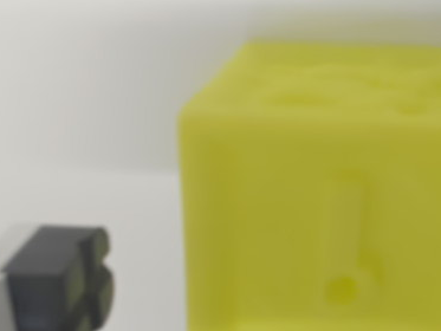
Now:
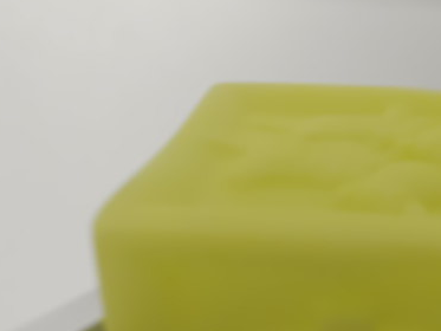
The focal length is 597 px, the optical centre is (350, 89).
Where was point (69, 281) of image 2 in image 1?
out of view
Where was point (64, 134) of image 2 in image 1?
out of view
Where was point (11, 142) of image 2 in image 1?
out of view
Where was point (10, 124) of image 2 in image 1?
out of view
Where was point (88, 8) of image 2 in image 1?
out of view
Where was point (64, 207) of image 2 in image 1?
out of view
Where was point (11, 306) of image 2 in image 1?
out of view
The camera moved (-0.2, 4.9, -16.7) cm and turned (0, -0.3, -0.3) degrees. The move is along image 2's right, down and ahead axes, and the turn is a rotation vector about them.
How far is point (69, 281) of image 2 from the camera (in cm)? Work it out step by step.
In image 1: out of view, so can't triangulate
Estimated depth ≈ 36.7 cm
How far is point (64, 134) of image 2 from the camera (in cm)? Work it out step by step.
In image 1: out of view, so can't triangulate
Estimated depth ≈ 34.1 cm
